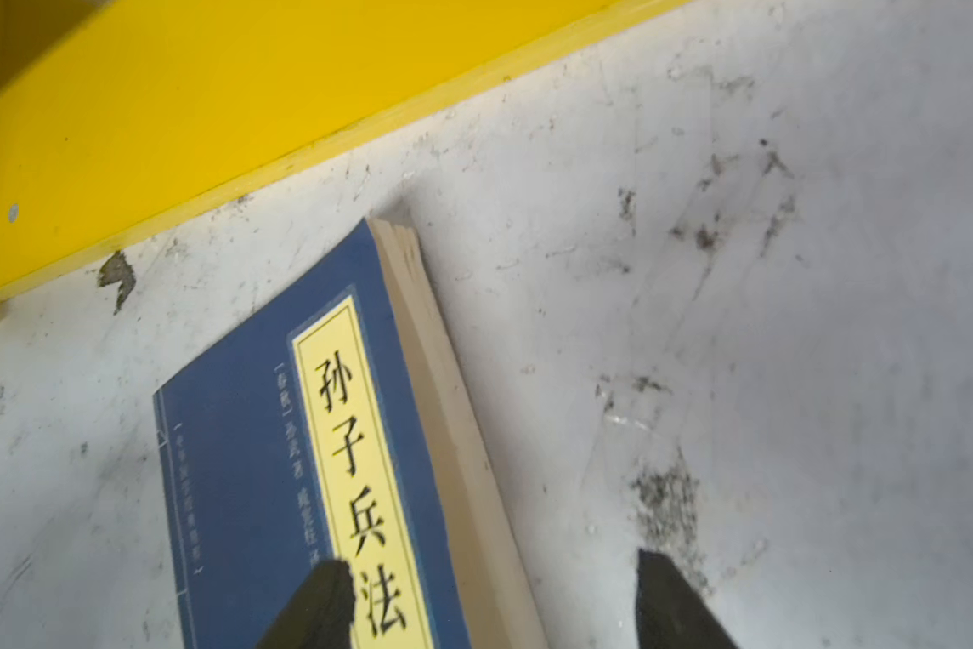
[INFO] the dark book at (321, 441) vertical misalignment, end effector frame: Down: 0.032 m.
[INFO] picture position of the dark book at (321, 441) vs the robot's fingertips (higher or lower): Higher.
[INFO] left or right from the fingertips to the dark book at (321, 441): Left.
